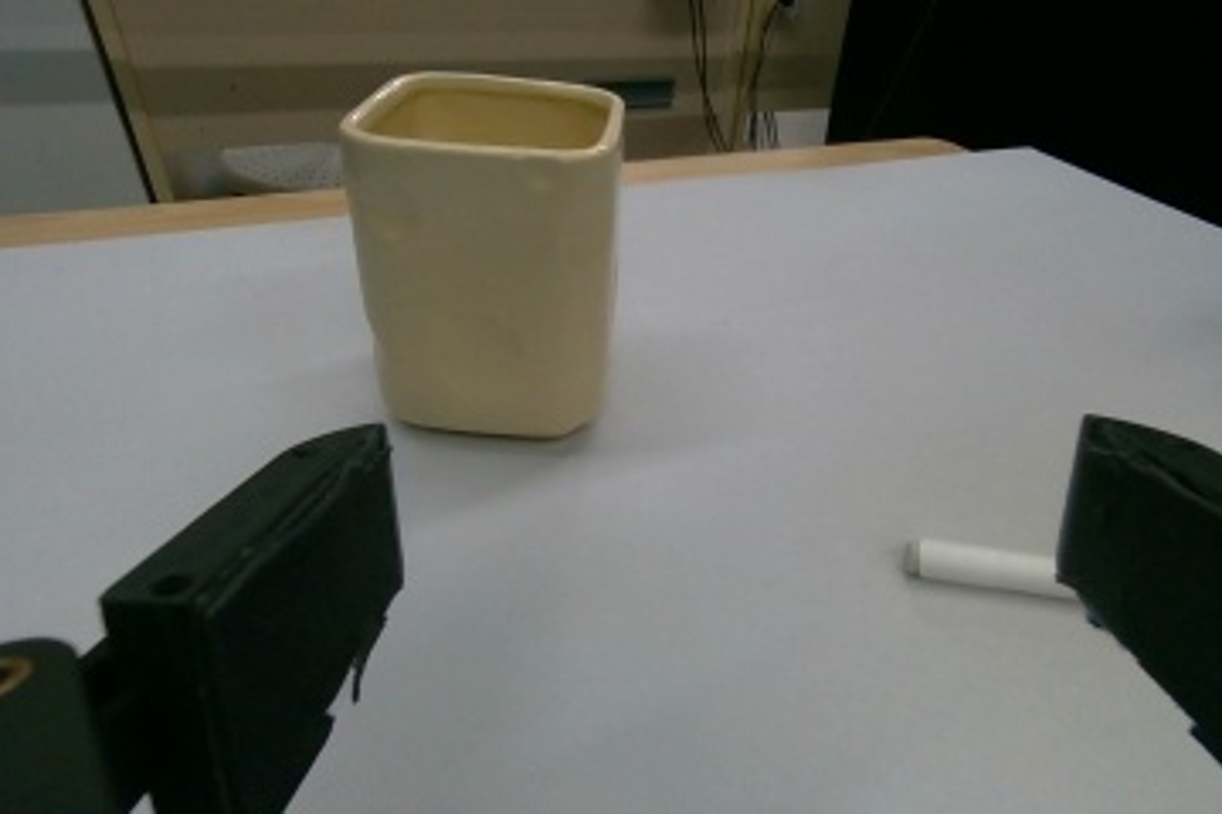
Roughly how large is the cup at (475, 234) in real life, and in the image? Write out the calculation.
Actual span ≈ 12.8 cm
Opposite edges: (465, 429), (484, 77)
Span in pixels = √((484 − 465)² + (429 − 77)²) = 353 px
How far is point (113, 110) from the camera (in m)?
1.136
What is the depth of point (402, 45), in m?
1.305
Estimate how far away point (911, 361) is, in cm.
34.8
